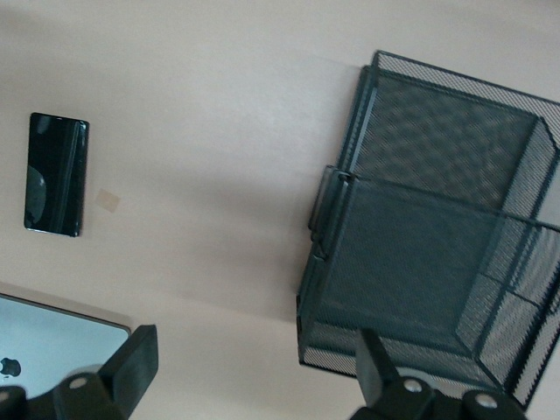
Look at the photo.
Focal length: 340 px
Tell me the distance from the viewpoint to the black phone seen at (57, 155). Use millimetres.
443 mm

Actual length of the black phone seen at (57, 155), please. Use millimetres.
157 mm

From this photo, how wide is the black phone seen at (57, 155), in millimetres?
78 mm

